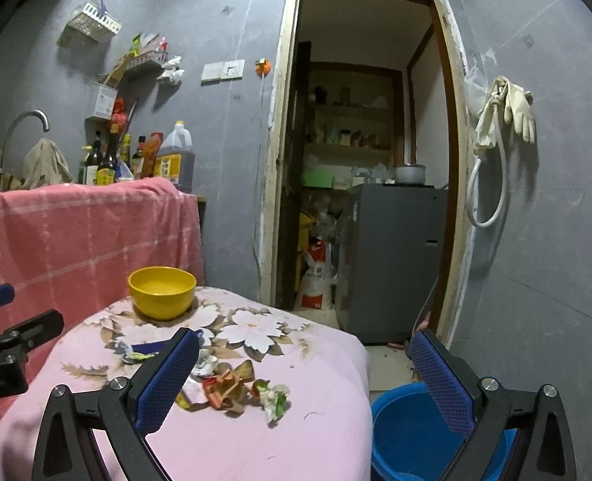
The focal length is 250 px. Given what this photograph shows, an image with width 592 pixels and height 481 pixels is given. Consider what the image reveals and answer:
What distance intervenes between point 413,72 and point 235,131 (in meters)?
1.703

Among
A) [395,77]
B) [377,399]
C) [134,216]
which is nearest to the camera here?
[377,399]

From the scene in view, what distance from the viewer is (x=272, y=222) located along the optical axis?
82.8 centimetres

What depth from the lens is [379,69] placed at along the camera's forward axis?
178.1 centimetres

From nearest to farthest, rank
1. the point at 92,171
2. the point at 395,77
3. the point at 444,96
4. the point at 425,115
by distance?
the point at 92,171
the point at 444,96
the point at 425,115
the point at 395,77

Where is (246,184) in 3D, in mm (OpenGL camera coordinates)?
(-164, 187, -815)

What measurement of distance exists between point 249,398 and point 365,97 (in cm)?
225.8

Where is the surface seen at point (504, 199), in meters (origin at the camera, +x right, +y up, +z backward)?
(0.677, 0.149, -0.608)

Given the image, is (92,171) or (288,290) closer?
(92,171)

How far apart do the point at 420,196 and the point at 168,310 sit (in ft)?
3.764

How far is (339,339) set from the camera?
0.413 metres

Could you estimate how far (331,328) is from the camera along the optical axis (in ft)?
1.481

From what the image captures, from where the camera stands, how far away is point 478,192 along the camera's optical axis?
2.334 ft

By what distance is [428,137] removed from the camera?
4.670 ft

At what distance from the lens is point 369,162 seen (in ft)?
6.550

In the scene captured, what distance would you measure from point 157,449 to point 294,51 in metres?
1.184

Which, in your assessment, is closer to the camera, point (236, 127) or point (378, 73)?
point (236, 127)

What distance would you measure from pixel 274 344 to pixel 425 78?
6.246 ft

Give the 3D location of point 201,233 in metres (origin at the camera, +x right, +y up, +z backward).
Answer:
(-0.331, 0.027, -0.843)

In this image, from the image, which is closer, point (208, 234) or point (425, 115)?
point (208, 234)

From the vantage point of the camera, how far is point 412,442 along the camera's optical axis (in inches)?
13.93

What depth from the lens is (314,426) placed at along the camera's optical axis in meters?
0.216

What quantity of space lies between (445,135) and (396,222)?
24.93 inches
